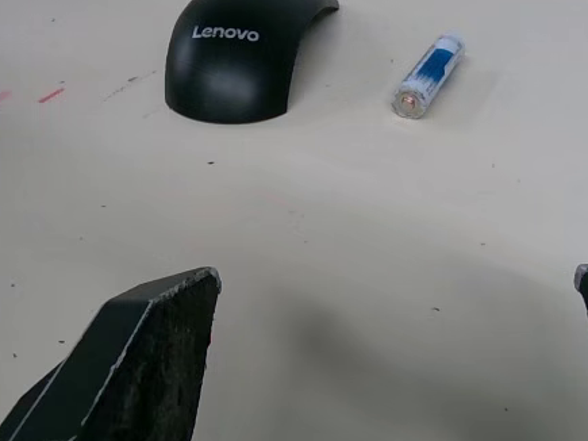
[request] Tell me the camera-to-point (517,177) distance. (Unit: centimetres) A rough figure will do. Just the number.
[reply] 17
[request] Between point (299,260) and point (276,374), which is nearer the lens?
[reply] point (276,374)
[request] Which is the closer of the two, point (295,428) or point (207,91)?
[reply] point (295,428)
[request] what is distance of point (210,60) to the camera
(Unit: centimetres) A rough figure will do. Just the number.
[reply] 20
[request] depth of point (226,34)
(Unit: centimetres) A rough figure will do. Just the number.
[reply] 20
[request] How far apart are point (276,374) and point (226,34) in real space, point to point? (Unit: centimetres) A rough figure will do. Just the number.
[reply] 13
